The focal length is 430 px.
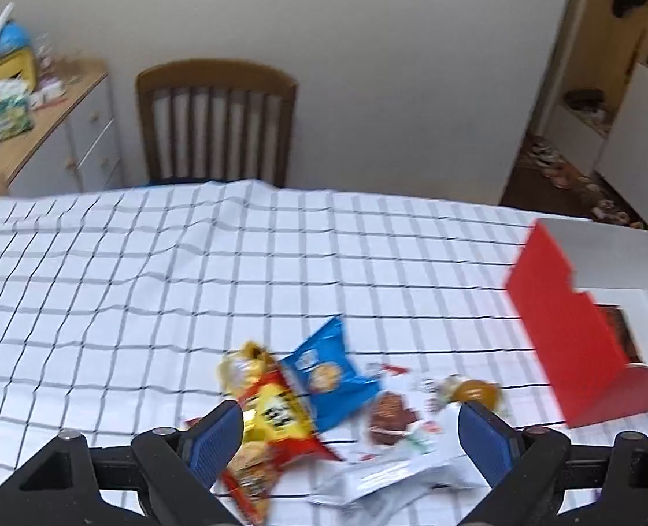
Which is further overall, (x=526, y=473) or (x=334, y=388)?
(x=334, y=388)

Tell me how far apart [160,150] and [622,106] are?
2.45 meters

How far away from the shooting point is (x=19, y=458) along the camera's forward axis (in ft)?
0.92

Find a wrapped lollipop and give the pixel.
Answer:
(475,391)

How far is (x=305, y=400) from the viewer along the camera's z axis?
1.203ft

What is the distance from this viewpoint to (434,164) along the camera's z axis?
1.36m

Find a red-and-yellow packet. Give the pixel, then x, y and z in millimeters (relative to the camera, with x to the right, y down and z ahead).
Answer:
(273, 416), at (-37, 107, 290)

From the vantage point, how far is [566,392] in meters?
0.37

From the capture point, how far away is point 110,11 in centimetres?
89.8

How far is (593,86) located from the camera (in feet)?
8.34

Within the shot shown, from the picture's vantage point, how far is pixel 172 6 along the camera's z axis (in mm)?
930

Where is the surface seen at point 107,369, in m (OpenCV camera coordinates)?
(-0.207, 0.096, 0.365)

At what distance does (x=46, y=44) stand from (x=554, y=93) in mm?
3025

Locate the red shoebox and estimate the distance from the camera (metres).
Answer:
[559, 324], 0.390 metres

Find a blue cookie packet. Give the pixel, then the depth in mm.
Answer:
(328,373), 341 mm

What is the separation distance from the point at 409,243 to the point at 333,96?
77.3 centimetres

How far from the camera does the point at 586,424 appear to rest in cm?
35.6

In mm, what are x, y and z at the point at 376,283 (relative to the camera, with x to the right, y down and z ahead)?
(59, 23, 489)

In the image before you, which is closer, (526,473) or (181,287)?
(526,473)

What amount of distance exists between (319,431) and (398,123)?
1.09 meters

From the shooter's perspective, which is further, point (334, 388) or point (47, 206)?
point (47, 206)
